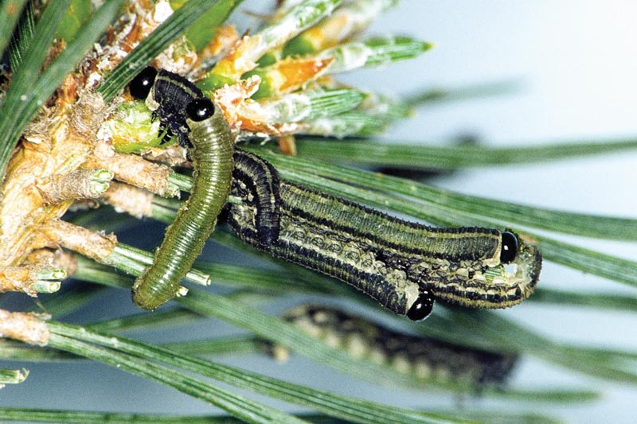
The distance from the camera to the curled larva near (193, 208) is 5.8 cm.
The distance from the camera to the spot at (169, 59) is 6.1 cm.
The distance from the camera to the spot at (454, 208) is 6.5 cm.
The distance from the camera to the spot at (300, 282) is 7.5 cm.
